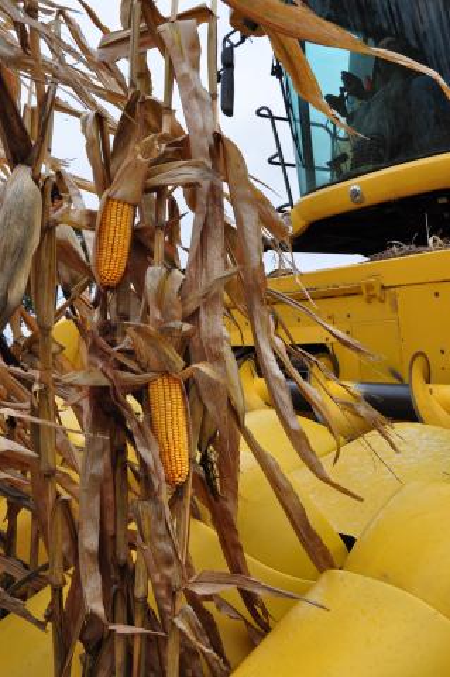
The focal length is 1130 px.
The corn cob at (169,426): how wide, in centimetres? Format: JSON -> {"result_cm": 5.0}
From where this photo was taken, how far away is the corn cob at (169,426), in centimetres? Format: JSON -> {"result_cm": 163.6}
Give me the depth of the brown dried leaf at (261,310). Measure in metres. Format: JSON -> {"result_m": 1.783}
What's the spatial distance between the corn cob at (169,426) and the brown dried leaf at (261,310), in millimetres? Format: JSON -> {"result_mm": 265}
